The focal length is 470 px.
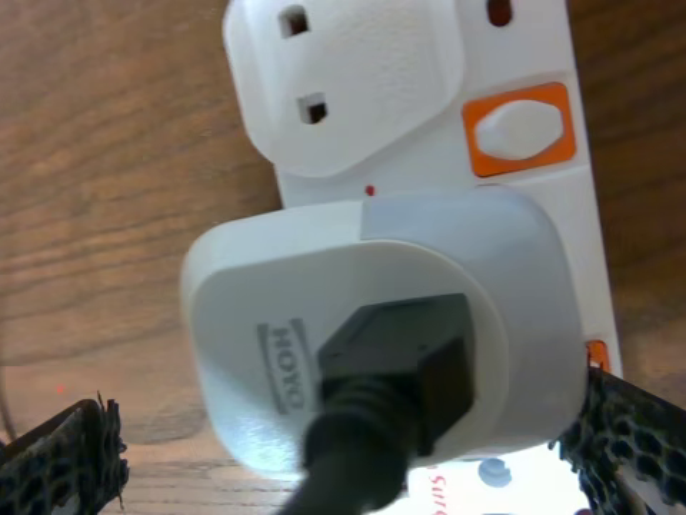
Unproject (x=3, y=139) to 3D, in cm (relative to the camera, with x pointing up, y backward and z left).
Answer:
(4.1, -15.6, 11.9)

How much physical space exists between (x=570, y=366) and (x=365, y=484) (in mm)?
48

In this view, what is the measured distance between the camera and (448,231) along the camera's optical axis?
69 millimetres

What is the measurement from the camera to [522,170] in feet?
0.310

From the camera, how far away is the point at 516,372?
0.223 ft

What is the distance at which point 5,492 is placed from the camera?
6.6 cm

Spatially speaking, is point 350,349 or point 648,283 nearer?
point 350,349

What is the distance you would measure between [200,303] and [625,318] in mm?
104

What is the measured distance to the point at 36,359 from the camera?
0.559 feet

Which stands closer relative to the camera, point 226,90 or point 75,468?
point 75,468

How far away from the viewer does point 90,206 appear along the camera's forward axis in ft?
0.497

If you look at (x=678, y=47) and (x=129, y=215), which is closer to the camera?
(x=678, y=47)

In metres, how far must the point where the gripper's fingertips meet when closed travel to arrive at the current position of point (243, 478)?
0.079

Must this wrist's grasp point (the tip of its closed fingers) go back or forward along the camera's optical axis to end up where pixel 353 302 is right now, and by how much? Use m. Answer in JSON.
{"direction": "back", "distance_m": 0.024}

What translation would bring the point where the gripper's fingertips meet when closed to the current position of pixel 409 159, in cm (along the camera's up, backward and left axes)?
(5.5, -0.2, -1.8)

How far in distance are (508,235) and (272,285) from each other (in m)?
0.037

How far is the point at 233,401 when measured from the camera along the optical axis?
8.2 cm

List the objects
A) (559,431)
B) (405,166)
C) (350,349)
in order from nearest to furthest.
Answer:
(350,349), (559,431), (405,166)

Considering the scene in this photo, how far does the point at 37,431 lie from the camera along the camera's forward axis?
0.076m

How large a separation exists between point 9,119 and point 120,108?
47mm

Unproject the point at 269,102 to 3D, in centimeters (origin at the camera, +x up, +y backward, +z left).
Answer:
(3.4, -9.9, 1.6)

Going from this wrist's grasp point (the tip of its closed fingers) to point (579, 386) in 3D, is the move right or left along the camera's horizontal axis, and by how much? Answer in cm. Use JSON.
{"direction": "right", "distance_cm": 4.0}

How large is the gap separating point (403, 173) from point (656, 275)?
0.070 metres

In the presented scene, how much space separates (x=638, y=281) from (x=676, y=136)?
3.5 centimetres

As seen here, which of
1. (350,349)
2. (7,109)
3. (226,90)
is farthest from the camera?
(7,109)

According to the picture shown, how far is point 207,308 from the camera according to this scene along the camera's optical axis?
7.9cm

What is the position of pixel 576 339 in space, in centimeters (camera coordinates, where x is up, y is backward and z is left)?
(-1.2, -6.9, -3.4)
